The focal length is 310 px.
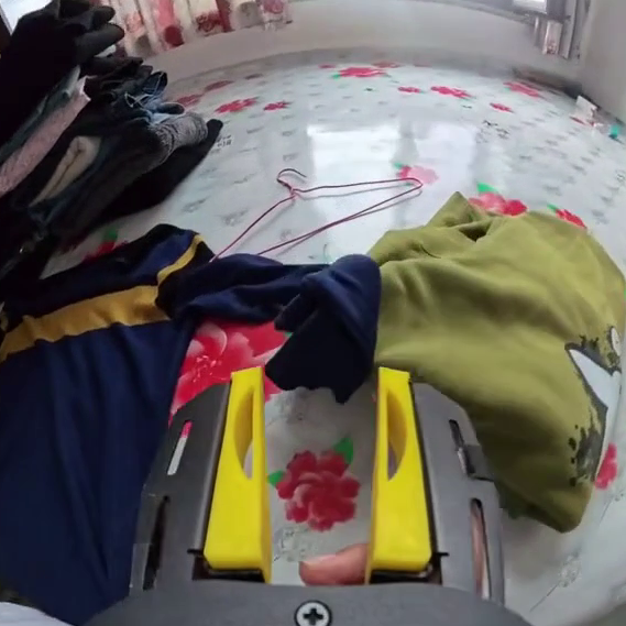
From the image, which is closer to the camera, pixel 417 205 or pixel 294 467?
pixel 294 467

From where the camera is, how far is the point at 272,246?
0.463 meters

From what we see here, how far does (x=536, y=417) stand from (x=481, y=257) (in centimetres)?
17.2

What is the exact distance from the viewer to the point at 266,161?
63.4cm

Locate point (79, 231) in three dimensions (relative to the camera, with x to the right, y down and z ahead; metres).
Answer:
(-0.505, -0.205, 0.566)

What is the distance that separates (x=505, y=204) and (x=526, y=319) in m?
0.355

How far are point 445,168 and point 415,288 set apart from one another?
0.455 metres

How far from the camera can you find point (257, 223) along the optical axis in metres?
0.502

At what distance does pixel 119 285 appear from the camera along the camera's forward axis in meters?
0.451

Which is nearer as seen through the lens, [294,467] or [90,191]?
[294,467]

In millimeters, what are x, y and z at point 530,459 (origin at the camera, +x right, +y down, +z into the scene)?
(171, 103, 185)

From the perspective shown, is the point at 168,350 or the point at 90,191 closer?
the point at 168,350

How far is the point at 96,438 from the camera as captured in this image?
0.973 feet

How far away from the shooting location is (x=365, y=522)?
9.27 inches

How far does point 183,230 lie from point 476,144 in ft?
2.223

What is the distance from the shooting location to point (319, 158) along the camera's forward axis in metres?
0.616

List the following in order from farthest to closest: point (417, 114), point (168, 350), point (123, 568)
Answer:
point (417, 114)
point (168, 350)
point (123, 568)

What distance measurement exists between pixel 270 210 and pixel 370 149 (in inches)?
11.38

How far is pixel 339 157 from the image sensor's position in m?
0.612

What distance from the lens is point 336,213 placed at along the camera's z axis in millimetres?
497

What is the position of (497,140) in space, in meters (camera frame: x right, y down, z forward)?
(0.465, -0.464, 0.666)

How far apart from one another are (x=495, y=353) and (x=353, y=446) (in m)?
0.158

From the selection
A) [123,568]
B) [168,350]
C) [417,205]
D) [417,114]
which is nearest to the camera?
[123,568]
